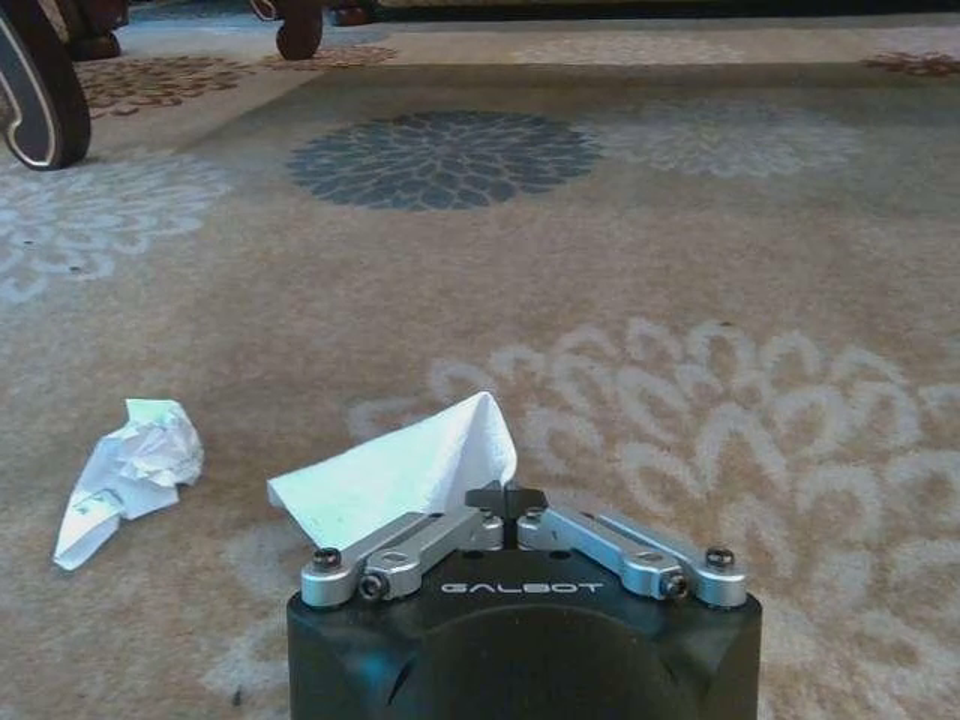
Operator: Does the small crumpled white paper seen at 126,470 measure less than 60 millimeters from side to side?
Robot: yep
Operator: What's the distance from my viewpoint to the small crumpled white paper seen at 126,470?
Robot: 10.5 inches
